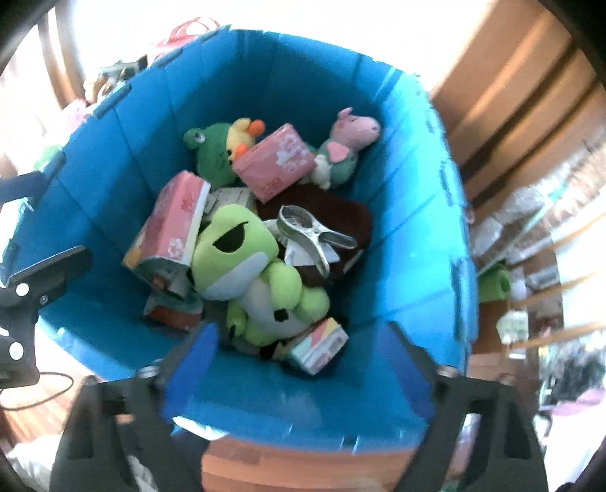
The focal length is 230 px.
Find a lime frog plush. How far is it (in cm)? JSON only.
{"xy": [236, 265], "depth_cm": 25.8}
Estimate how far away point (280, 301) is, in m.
0.26
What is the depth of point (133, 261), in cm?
23.9
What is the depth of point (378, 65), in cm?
31.0
